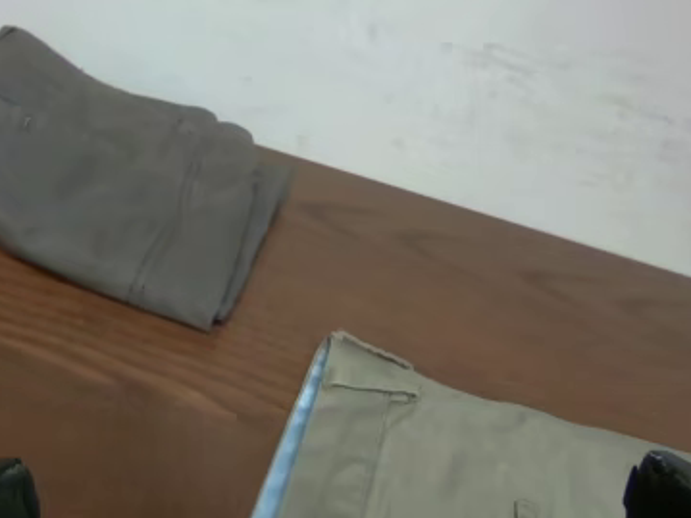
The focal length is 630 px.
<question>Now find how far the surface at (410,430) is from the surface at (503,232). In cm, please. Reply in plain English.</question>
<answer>About 32 centimetres apart.</answer>
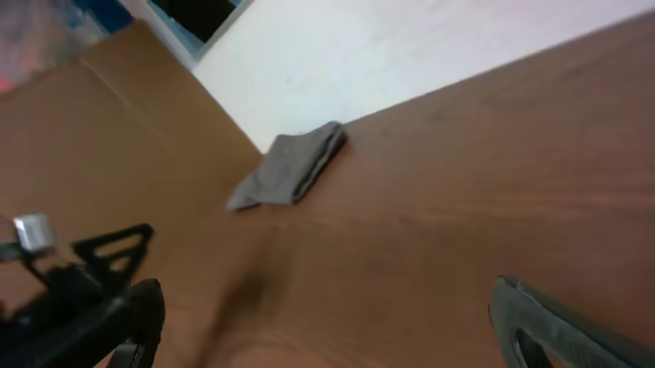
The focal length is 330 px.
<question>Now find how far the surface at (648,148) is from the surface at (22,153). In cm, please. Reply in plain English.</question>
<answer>About 110 centimetres apart.</answer>
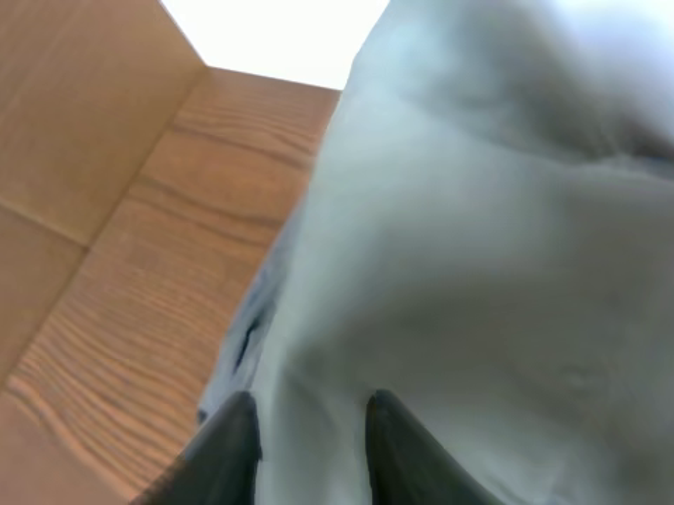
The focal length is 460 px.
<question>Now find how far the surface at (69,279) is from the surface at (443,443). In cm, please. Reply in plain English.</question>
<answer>About 34 centimetres apart.</answer>
